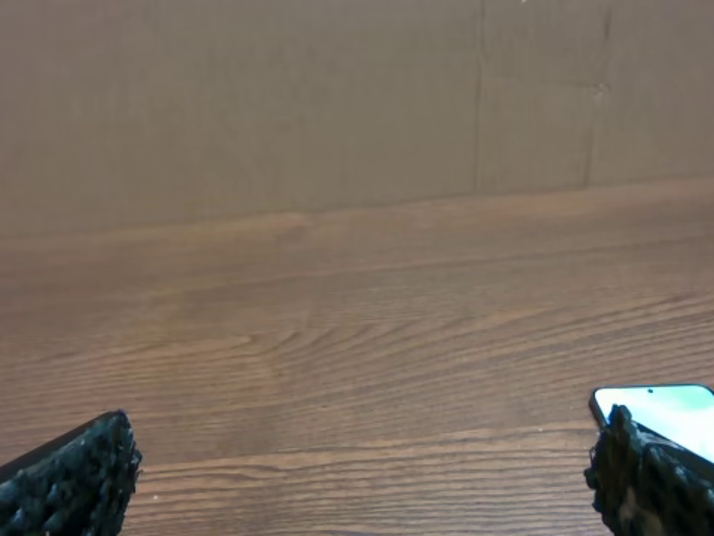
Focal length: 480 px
Pixel <271, 338> appears at a camera distance of 15.7 in.
Between pixel <655, 63> and pixel <182, 364>, the one that lies farther from the camera is pixel <655, 63>.
Pixel <464, 460> lies at roughly 11.0 in from the camera.
Between pixel <653, 110> and pixel <238, 408>, the greater distance from the camera belongs to pixel <653, 110>.
The z-distance from the camera to pixel <308, 337> is 15.5 in.
Between pixel <271, 338> and pixel <238, 408>, the distance is 3.0 in.
